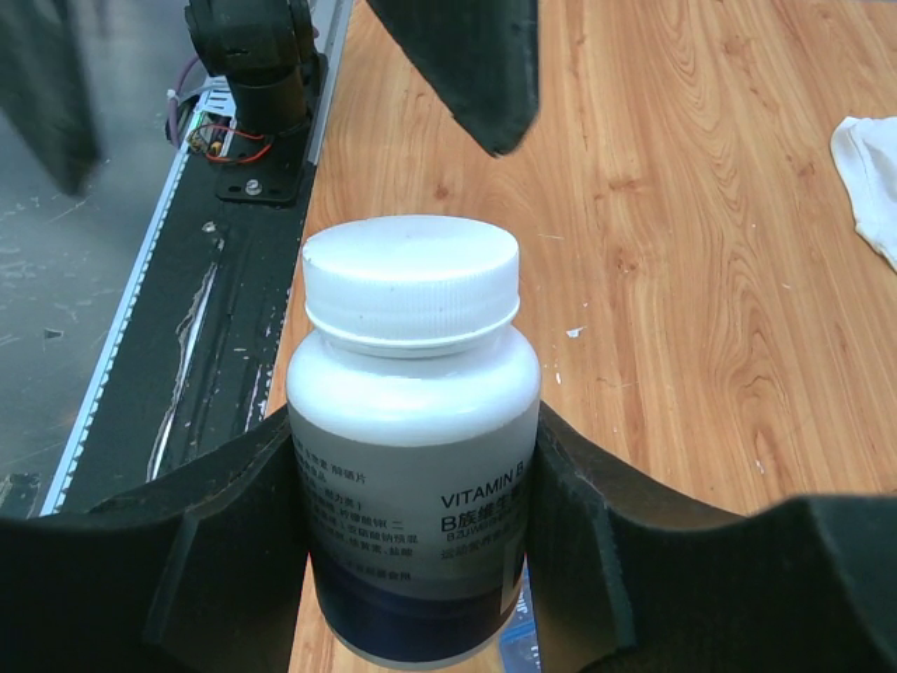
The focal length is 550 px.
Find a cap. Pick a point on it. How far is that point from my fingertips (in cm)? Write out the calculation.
Where the fingertips would meet: at (420, 405), depth ~ 14.9 cm
Cap: at (402, 281), depth ~ 8.2 cm
Forward = object depth - fingertip depth = 8.2 - 14.9 = -6.7 cm
Right of the fingertips ~ 0.0 cm
Down from the fingertips ~ -2.7 cm
Distance = sqrt(forward**2 + right**2 + down**2) = sqrt((-6.7)**2 + 0.0**2 + (-2.7)**2) = 7.2 cm
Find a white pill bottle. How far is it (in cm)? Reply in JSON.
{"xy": [412, 379], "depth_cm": 8.9}
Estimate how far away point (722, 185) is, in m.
0.505
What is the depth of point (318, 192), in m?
0.484
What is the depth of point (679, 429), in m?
0.392
